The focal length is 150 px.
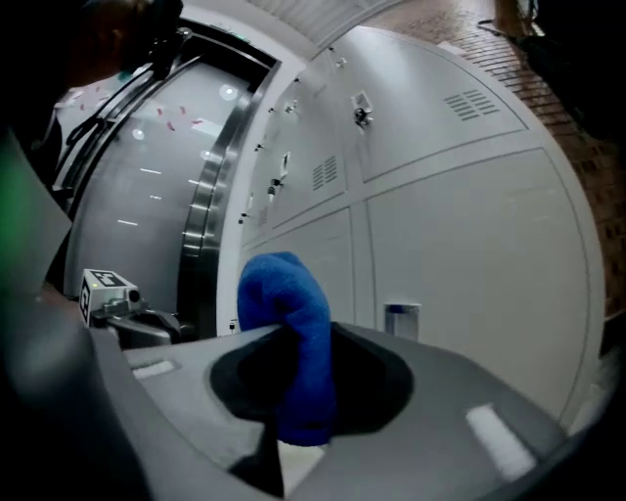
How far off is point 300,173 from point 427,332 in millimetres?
409

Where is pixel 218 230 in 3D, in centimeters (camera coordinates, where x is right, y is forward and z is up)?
(-43.1, 59.9, 8.8)

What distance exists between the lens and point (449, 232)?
127 mm

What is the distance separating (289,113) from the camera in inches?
22.00

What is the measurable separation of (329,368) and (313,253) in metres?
0.205

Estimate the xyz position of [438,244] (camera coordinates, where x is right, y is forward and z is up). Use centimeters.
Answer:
(13.8, 13.5, 0.6)

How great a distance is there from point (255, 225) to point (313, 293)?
1.665 ft

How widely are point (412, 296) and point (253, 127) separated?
1.223m

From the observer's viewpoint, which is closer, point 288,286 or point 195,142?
point 288,286

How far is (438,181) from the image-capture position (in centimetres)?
13.8

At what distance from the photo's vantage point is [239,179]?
0.698m

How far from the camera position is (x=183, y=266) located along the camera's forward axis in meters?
0.613

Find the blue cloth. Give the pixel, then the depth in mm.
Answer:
(284, 289), 91 mm

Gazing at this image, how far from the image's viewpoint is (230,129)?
870 millimetres

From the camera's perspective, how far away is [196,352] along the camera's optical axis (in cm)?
4.3

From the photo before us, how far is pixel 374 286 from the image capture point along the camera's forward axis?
184 mm

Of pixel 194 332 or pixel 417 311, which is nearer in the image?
pixel 417 311

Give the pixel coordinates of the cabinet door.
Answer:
[469,246]

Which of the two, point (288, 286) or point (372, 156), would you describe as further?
point (372, 156)
